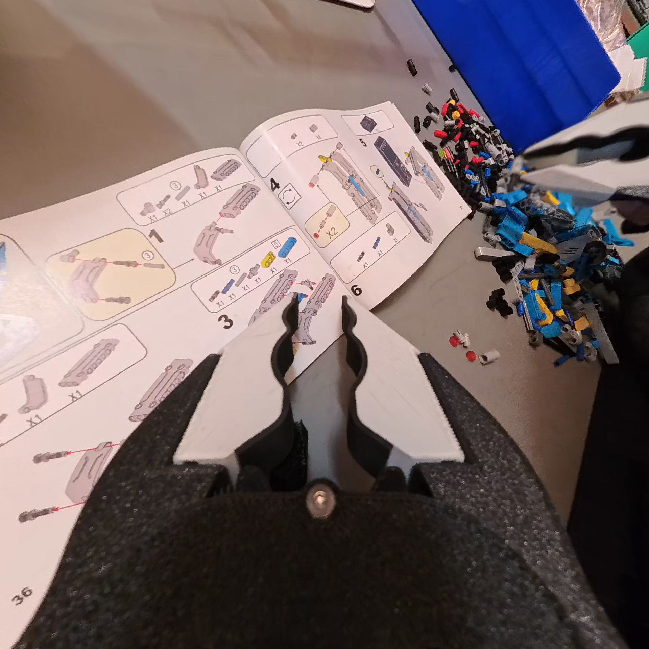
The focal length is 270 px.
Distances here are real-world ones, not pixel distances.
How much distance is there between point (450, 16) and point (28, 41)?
0.419 metres

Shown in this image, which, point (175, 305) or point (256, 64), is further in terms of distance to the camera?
point (256, 64)

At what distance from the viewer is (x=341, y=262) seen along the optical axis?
0.172m

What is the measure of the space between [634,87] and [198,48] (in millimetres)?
463

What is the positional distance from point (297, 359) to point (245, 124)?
154 mm

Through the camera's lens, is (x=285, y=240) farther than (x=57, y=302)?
Yes

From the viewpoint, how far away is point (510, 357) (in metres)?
0.238

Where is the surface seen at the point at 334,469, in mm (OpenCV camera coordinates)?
(5, 76, 143)

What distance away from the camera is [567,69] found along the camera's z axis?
283mm

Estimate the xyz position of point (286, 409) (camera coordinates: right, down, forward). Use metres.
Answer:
(-0.010, 0.023, 0.074)

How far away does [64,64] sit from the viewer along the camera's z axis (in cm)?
13.5

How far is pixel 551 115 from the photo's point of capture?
0.310 meters

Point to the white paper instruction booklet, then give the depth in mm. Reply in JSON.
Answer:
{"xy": [211, 228], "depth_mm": 143}

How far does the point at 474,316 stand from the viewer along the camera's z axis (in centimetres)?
23.1

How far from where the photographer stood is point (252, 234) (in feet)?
0.500

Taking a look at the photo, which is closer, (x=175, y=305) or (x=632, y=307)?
(x=175, y=305)

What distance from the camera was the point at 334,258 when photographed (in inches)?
6.72

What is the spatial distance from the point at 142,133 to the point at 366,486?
0.223 meters
